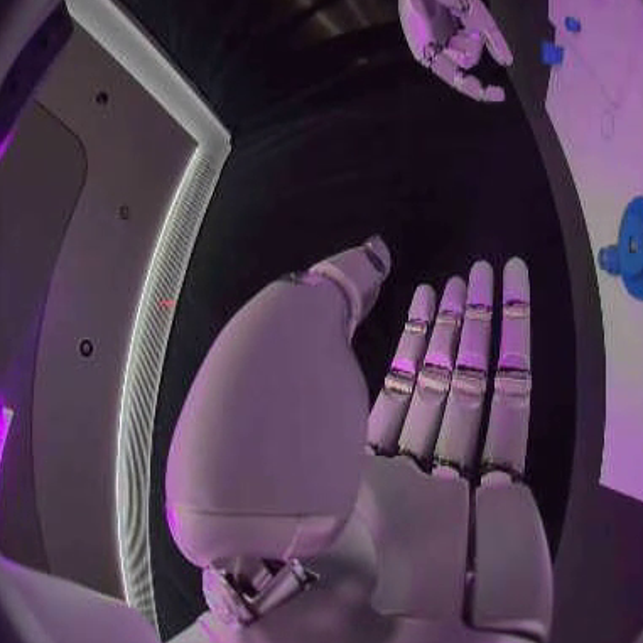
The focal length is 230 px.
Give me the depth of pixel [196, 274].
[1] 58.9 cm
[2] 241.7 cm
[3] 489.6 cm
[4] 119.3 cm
[4]

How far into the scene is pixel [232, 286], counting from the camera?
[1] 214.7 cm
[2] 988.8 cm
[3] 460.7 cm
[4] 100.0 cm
[4]

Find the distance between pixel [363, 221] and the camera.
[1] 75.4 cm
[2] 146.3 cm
[1]

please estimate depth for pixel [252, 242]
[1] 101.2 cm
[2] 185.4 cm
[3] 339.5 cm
[1]

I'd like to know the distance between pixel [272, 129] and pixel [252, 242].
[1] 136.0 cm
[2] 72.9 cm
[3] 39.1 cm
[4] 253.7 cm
[2]

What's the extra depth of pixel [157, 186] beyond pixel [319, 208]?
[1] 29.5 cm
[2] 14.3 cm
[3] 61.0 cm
[1]

